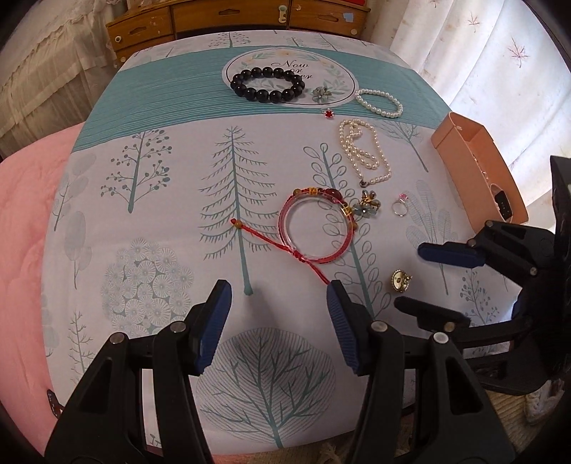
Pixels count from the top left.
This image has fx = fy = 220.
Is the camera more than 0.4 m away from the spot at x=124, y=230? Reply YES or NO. NO.
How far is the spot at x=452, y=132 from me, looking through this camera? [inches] 7.6 in.
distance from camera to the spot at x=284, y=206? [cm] 17.0 cm.
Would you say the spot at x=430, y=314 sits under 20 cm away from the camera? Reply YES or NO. YES.
